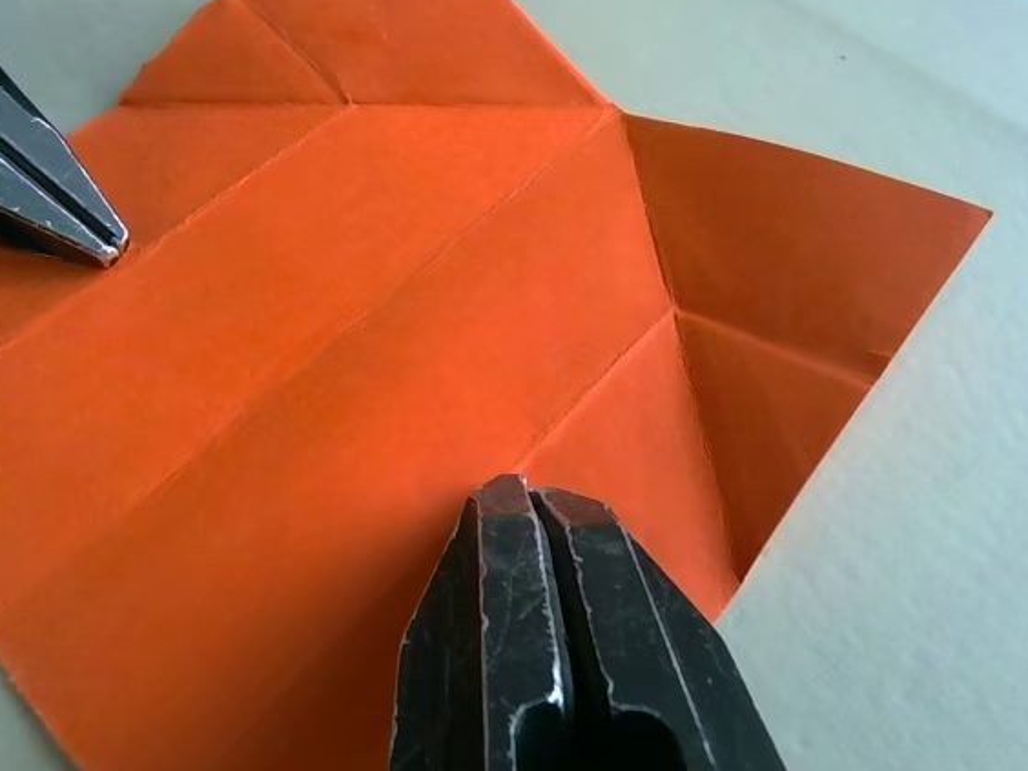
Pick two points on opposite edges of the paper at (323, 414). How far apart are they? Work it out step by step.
Real span ≈ 15.4 cm
Edge pixels: (0, 661), (699, 129)
Apparent span = √((699 - 0)² + (661 - 129)²) = 878 px
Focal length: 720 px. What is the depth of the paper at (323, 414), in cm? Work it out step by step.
Depth = focal length · real span / apparent span = 720 · 15.4 / 878 = 12.6 cm
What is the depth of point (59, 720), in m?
0.090
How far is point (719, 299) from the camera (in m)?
0.123
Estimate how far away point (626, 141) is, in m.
0.142
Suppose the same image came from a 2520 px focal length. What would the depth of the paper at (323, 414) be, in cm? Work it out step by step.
Depth = focal length · real span / apparent span = 2520 · 15.4 / 878 = 44.2 cm
